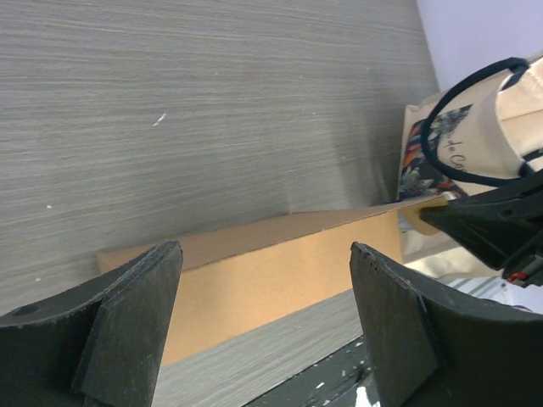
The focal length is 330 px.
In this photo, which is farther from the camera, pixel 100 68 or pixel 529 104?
pixel 529 104

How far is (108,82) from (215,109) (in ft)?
0.441

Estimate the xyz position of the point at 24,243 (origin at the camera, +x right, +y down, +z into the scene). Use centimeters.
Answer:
(-24.3, 3.8, 32.3)

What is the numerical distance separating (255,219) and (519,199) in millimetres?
302

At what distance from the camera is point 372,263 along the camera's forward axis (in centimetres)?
11.3

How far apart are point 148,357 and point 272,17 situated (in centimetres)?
56.4

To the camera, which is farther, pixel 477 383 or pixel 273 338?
pixel 273 338

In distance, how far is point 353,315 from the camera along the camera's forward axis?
1.748 ft

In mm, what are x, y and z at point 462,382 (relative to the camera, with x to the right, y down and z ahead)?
(37, 35, 65)

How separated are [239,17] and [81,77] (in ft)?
0.836

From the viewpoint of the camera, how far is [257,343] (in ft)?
1.434

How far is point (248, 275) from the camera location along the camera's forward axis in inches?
9.54

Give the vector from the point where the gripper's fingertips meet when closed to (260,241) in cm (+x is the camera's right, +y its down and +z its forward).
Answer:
(-0.7, 1.3, 13.7)

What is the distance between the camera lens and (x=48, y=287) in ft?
1.074

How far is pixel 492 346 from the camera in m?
0.054

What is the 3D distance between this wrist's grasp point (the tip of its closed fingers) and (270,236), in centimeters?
15.6

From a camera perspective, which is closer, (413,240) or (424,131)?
(424,131)

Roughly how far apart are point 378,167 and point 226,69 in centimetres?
32.4

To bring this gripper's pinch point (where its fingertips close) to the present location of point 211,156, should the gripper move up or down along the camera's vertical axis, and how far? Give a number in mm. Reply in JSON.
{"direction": "up", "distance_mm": 83}

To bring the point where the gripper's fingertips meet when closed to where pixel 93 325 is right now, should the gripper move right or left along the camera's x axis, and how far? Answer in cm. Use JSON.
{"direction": "left", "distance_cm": 3.6}

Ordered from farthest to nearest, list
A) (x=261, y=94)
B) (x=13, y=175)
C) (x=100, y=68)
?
1. (x=261, y=94)
2. (x=100, y=68)
3. (x=13, y=175)

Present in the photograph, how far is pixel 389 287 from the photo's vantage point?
0.097 metres

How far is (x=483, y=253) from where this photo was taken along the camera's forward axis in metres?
0.294

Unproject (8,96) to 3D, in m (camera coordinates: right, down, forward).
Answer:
(-0.268, -0.111, 0.335)

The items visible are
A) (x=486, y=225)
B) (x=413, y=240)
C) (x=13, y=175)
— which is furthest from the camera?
(x=413, y=240)

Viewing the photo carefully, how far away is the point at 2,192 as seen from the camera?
32.0 cm
